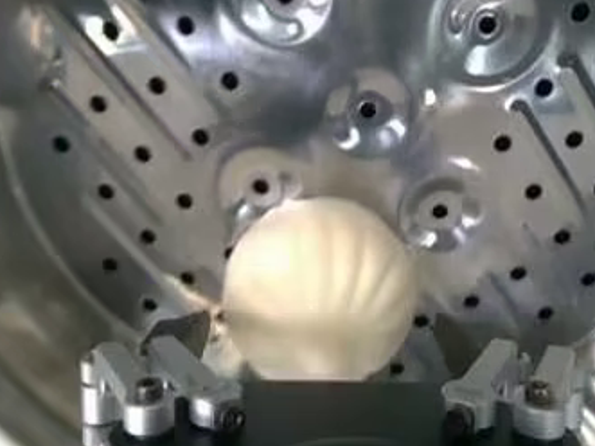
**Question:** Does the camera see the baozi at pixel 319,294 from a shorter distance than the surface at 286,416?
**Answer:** no

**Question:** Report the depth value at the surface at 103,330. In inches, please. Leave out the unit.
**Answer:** 10.2

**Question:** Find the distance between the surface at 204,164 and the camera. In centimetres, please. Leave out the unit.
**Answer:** 23.6

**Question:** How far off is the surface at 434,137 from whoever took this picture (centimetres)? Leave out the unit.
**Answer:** 22.9

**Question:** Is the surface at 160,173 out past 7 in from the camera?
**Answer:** yes

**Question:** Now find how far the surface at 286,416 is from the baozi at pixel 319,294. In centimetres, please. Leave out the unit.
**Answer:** 8.4

